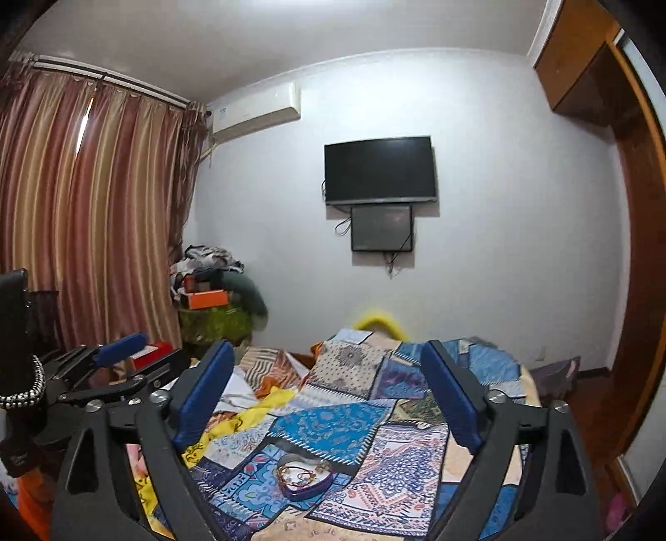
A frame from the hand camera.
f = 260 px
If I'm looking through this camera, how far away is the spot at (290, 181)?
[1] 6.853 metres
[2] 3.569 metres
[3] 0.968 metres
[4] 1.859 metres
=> 4
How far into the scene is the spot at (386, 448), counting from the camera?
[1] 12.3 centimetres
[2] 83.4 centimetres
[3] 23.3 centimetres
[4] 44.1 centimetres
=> 4
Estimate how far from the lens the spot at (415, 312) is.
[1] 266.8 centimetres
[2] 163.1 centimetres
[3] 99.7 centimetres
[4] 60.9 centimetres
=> 2
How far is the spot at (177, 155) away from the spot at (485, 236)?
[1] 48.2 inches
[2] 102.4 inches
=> 2
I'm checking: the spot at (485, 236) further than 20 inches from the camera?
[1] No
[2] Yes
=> 2
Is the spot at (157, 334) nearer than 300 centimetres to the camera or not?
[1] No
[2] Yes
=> 2
